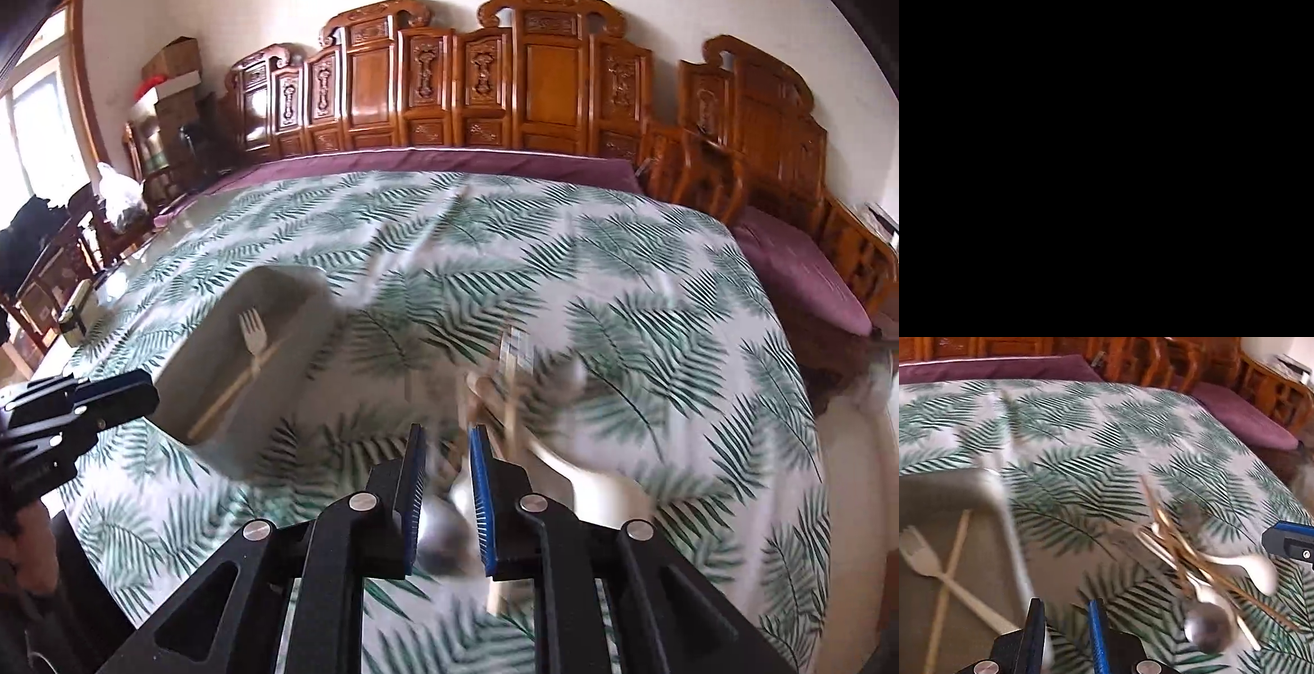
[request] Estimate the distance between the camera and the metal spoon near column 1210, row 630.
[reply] 0.252 meters
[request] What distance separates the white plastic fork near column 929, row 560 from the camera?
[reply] 0.237 meters
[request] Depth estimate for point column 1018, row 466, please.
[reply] 0.381 meters
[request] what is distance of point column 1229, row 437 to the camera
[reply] 0.646 meters
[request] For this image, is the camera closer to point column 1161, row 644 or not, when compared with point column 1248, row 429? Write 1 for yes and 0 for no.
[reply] 1
